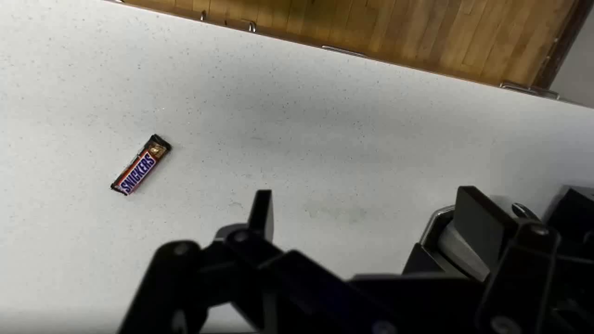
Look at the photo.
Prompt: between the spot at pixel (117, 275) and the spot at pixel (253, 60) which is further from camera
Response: the spot at pixel (117, 275)

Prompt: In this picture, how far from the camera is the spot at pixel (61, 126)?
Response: approximately 49.2 centimetres

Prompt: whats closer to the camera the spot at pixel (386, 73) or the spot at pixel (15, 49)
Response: the spot at pixel (15, 49)

